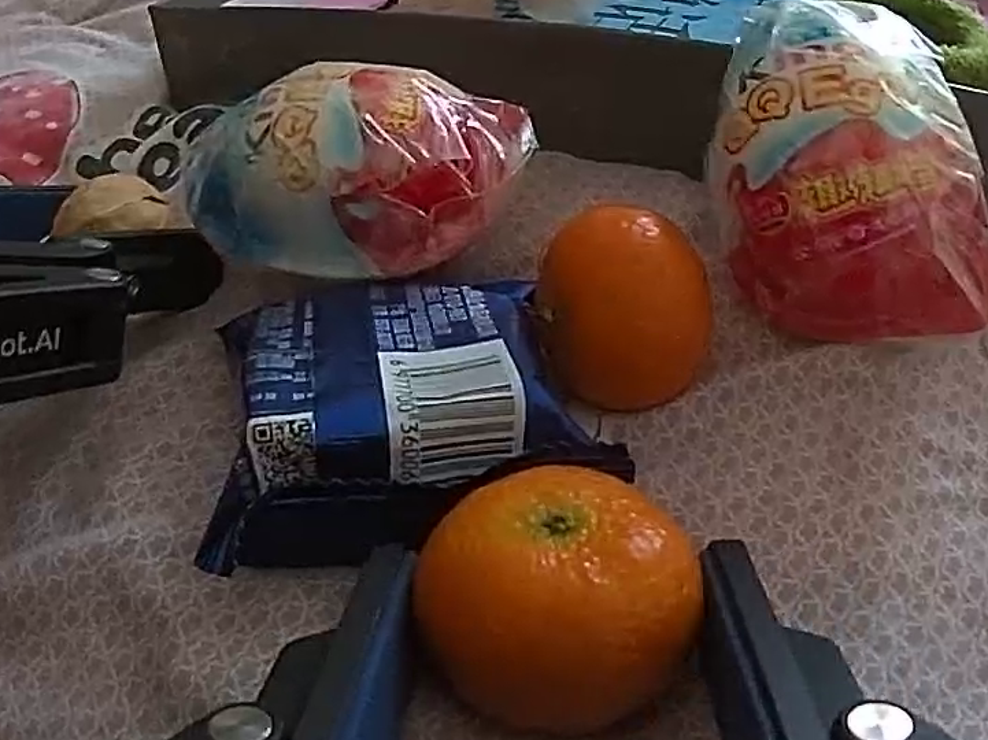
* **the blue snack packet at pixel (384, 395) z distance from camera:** 12.9 centimetres
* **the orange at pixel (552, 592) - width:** 3.7 centimetres
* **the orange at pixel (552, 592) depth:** 10.2 centimetres
